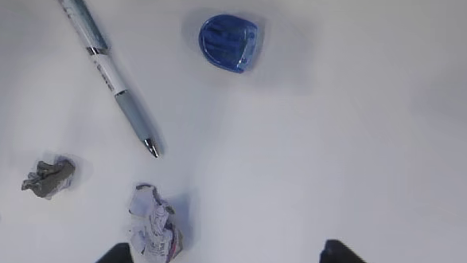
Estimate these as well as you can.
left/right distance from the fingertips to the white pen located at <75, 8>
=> That's 10.5 centimetres left.
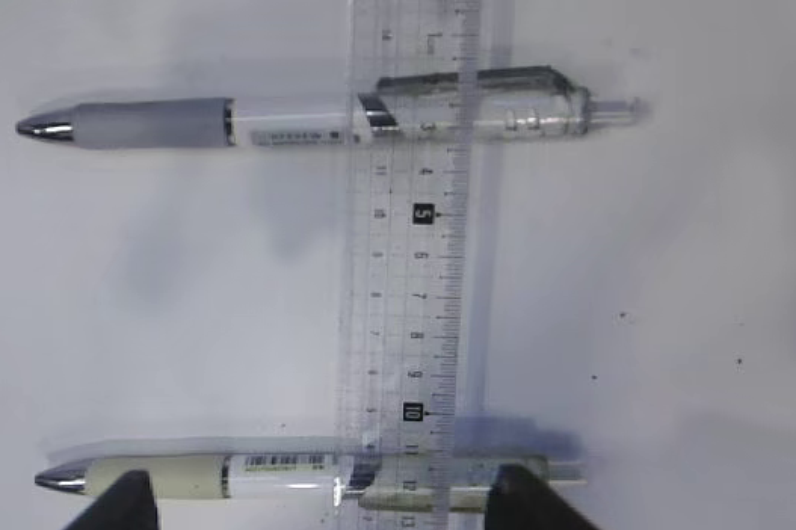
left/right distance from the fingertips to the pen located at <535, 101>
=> That's 5.2 centimetres right.
